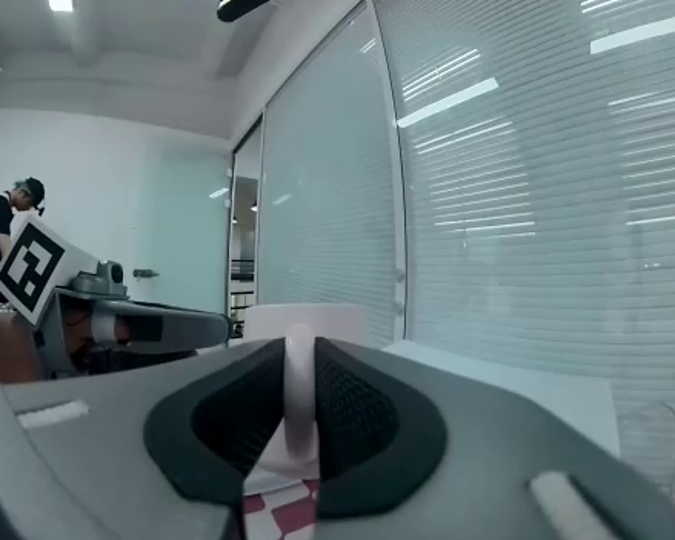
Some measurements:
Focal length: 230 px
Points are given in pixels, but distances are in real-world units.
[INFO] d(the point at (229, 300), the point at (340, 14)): 2.47 m
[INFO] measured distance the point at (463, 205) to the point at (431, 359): 0.36 m
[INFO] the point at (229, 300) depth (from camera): 2.25 m
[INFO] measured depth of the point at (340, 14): 0.73 m
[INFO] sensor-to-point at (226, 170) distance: 2.12 m
